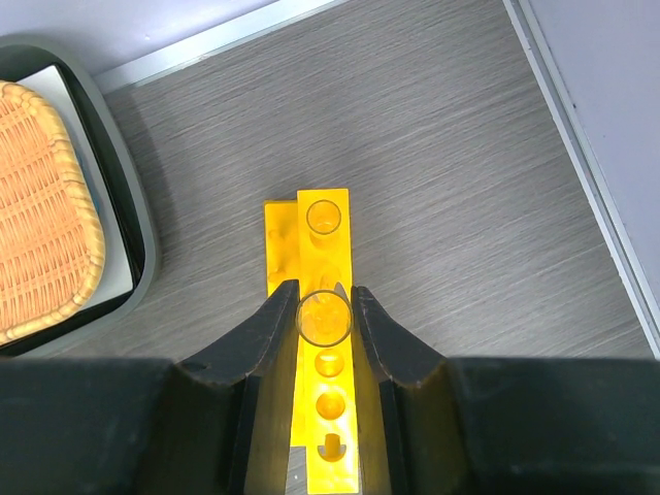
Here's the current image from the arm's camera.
How far back from the lens is the spot at pixel (x=134, y=209)? Use a full sentence.
=> The spot at pixel (x=134, y=209) lies at roughly 36.4 cm from the camera.
What's the camera's distance to the spot at pixel (x=203, y=318)? Use a full sentence.
=> The range from the camera to the spot at pixel (x=203, y=318) is 39.0 cm.
Find the real distance, not the image one, between the spot at pixel (x=22, y=175) and the spot at pixel (x=30, y=435). Use a full sentence.
=> In the real scene, the spot at pixel (x=22, y=175) and the spot at pixel (x=30, y=435) are separated by 37.8 cm, point to point.
Distance of the spot at pixel (x=559, y=126) from the lens? Use a full sentence.
=> The z-distance from the camera to the spot at pixel (x=559, y=126) is 39.9 cm.
What's the extra depth of the spot at pixel (x=227, y=87) beyond the spot at pixel (x=30, y=435)? Use a full sentence.
=> The depth of the spot at pixel (x=227, y=87) exceeds that of the spot at pixel (x=30, y=435) by 36.5 cm.
depth of the spot at pixel (x=22, y=175)
Use a full sentence.
=> From the lens, the spot at pixel (x=22, y=175) is about 32.3 cm away.
